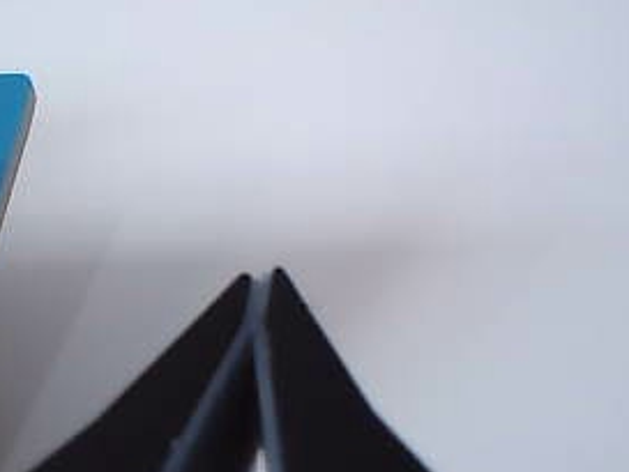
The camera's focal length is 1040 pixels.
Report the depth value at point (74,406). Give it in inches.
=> ~11 in
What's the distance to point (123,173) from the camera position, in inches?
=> ~15 in
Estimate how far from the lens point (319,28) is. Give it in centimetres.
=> ~45 cm
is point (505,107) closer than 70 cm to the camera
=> yes
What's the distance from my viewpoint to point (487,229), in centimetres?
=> ~32 cm
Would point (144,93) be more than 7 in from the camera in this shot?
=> yes
